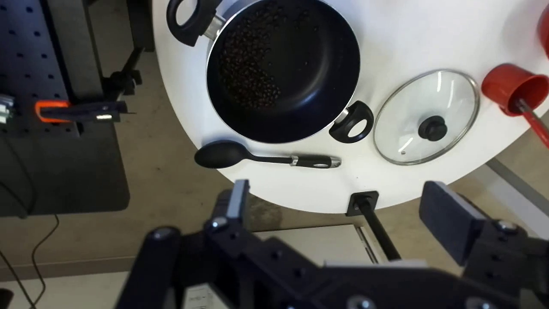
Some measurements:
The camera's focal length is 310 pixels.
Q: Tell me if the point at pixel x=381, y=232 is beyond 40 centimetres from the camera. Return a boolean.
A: true
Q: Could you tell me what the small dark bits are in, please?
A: The black pan
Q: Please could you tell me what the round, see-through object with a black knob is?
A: A glass lid
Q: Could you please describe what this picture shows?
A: A view from above, past a dark gripper, of a white table with a black pan holding small dark bits, a spoon, a clear lid and a red container.
